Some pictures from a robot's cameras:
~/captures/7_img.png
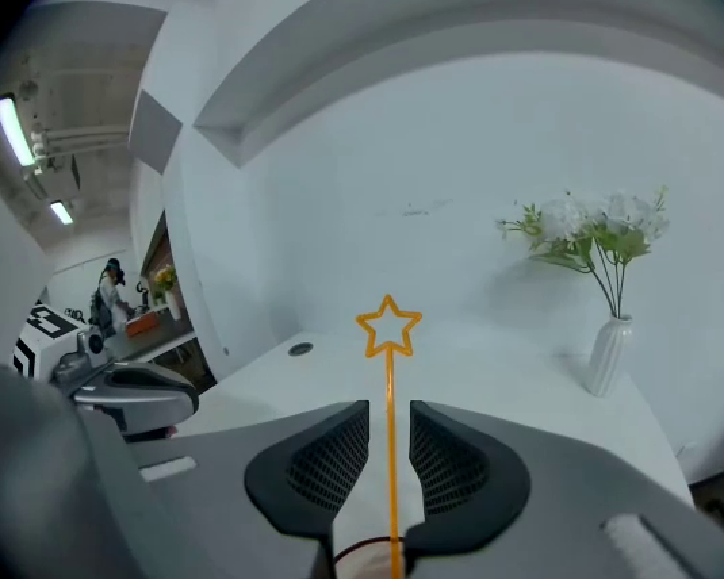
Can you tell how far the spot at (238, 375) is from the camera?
Approx. 17.3 inches.
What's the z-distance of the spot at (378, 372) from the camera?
Approx. 14.6 inches.
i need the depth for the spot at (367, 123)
Approx. 14.1 inches.
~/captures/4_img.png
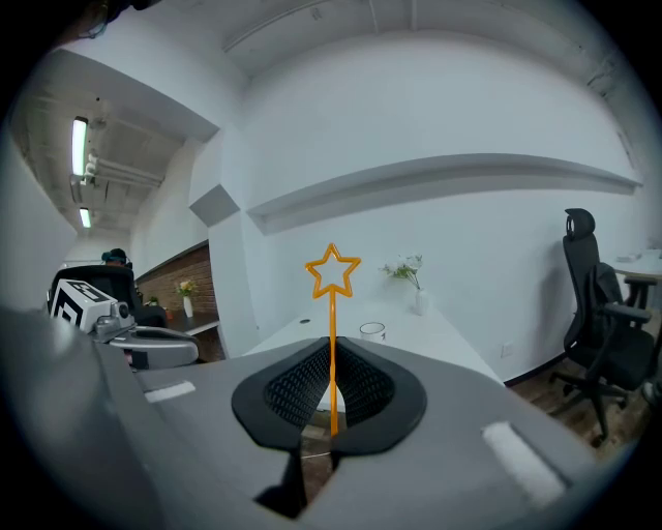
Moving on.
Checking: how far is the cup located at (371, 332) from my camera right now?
Approx. 18.0 inches.
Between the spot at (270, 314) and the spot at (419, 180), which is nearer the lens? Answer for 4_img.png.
The spot at (419, 180).
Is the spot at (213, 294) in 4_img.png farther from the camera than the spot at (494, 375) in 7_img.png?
Yep.
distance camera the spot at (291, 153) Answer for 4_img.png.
Approx. 31.0 inches.
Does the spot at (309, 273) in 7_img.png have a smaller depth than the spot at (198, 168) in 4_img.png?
Yep.
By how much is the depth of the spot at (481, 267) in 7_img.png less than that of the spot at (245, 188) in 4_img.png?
22.5 inches.
